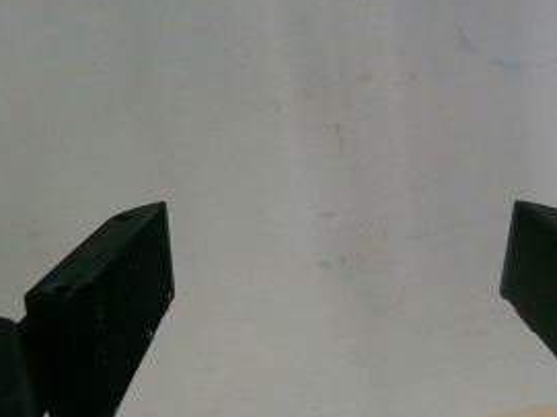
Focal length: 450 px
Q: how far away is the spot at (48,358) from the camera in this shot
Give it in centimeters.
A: about 6.9 cm
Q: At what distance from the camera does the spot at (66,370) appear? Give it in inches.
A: about 2.7 in
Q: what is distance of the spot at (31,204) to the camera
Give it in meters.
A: about 0.232 m
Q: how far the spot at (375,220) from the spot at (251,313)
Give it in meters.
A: about 0.083 m
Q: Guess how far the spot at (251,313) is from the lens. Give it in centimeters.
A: about 24.3 cm
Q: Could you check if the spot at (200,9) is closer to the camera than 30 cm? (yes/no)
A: yes
